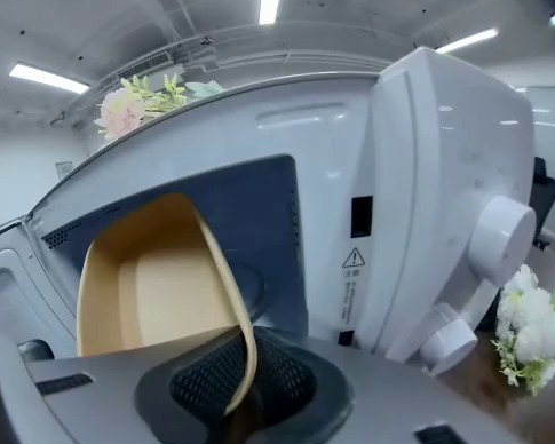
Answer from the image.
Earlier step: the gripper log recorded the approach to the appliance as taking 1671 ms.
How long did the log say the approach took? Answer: The log said the approach took 1671 ms.
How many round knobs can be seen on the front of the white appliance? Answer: Two
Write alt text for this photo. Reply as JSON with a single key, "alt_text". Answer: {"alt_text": "Wide-angle wrist-camera view of a gripper holding a tan container in front of an open white microwave, with flowers nearby."}
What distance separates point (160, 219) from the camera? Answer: 5.5 inches
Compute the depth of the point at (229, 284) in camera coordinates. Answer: 3.8 inches
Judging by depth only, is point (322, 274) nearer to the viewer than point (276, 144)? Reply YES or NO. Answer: NO
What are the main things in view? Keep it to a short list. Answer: White microwave, tan container, gripper, flowers, ceiling lights
